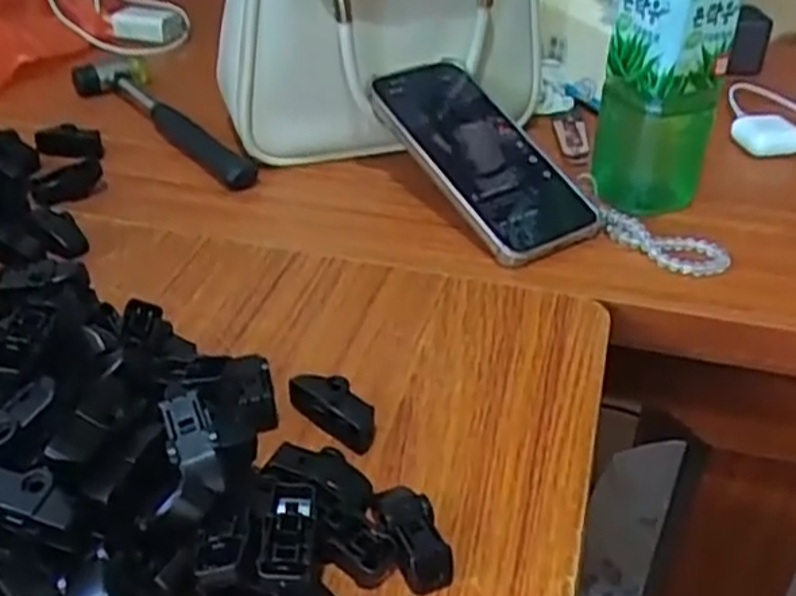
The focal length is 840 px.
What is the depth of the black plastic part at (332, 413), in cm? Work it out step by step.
Edges: (290, 378), (373, 440)
Real span across the view: about 4.7 cm
Span in pixels = sqrt((373 - 290)^2 + (440 - 378)^2) = 104 px
Depth = focal length * real span / span in pixels = 840 * 4.7 / 104 = 38.0 cm
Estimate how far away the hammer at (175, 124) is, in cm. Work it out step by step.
Edges: (74, 67), (257, 181)
Real span across the view: about 16.9 cm
Span in pixels = sqrt((257 - 74)^2 + (181 - 67)^2) = 216 px
Depth = focal length * real span / span in pixels = 840 * 16.9 / 216 = 65.7 cm
